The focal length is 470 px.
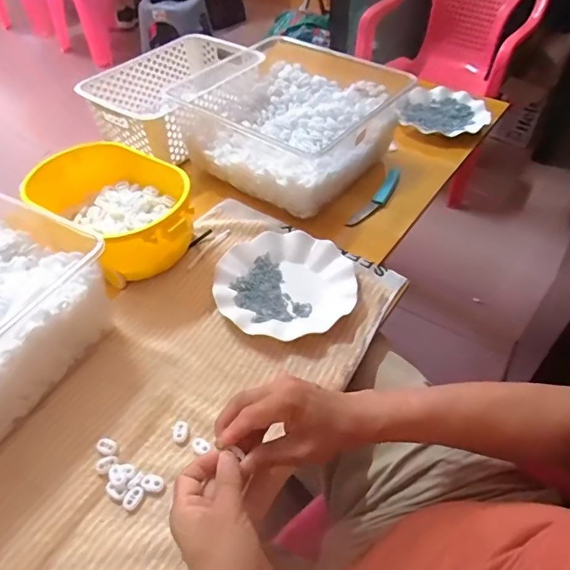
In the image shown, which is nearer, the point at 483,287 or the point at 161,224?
the point at 161,224

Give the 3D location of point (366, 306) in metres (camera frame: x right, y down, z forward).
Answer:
(0.106, 0.028, 0.604)

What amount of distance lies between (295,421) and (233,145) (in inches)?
20.17

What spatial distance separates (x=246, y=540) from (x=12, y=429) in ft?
0.954

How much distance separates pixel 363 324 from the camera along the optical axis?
0.589 meters

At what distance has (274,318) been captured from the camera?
60.7 cm

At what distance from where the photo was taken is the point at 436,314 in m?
1.244

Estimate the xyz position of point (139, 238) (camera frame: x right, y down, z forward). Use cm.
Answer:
(-17.8, -5.7, 56.9)

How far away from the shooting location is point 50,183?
71.9cm

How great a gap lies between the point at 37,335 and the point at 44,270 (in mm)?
98

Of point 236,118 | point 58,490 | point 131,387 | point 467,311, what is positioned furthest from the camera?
point 467,311

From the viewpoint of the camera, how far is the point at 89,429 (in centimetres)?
50.9

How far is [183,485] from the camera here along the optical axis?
396 millimetres

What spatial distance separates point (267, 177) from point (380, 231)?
0.192 metres

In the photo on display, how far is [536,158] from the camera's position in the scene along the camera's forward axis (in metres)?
1.916

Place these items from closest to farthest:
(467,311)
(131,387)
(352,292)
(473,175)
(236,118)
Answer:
(131,387), (352,292), (236,118), (467,311), (473,175)

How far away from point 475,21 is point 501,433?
1629 mm

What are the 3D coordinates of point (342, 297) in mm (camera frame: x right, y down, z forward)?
(73, 16, 600)

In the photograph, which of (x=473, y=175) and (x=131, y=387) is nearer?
(x=131, y=387)

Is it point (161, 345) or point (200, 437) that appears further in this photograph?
point (161, 345)

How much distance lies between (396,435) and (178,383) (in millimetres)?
246

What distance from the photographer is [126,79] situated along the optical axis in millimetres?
882

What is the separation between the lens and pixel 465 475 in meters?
0.501
